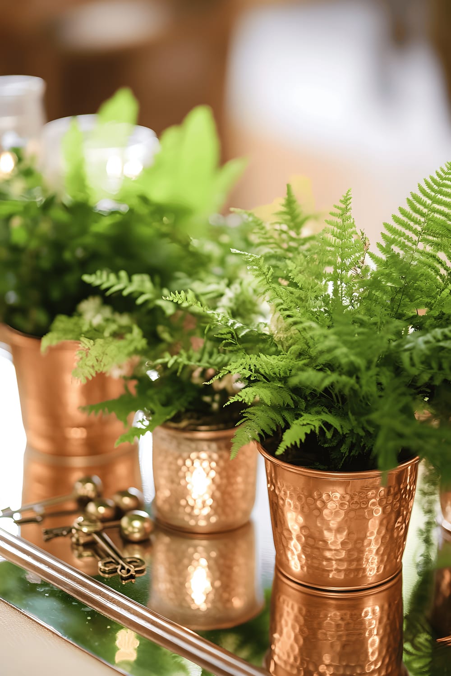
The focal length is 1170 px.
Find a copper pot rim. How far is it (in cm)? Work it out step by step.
Pixel: (335, 474)
Edge pixels: (265, 459), (416, 463)
Apparent size = sqrt((416 - 265)^2 + (463 - 459)^2) = 151 px
Physical size ≈ 9.8 cm
Depth = focal length * physical size / apparent size = 1170 * 9.8 / 151 = 75.9 cm
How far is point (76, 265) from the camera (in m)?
0.98
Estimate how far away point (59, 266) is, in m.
0.99
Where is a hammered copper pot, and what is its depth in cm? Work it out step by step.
Pixel: (339, 522)
Edge pixels: (272, 518), (407, 528)
Apparent size = sqrt((407 - 272)^2 + (528 - 518)^2) = 135 px
Physical size ≈ 9.1 cm
Depth = focal length * physical size / apparent size = 1170 * 9.1 / 135 = 78.9 cm
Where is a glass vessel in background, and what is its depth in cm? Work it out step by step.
Pixel: (98, 153)
Edge pixels: (43, 154), (158, 148)
Apparent size = sqrt((158 - 43)^2 + (154 - 148)^2) = 115 px
Physical size ≈ 11.1 cm
Depth = focal length * physical size / apparent size = 1170 * 11.1 / 115 = 112.9 cm
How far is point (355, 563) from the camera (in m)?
0.79
